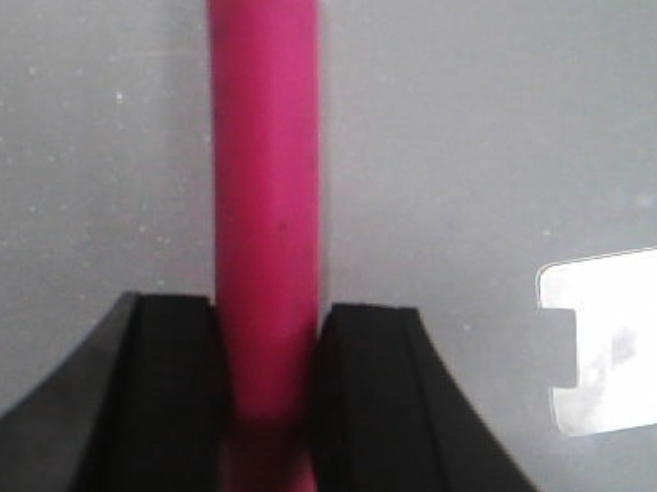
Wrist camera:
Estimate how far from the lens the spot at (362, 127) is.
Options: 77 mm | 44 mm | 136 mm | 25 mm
136 mm
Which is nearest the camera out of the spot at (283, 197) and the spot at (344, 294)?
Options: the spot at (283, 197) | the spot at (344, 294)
the spot at (283, 197)
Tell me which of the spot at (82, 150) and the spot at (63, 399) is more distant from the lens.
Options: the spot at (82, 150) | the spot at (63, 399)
the spot at (82, 150)
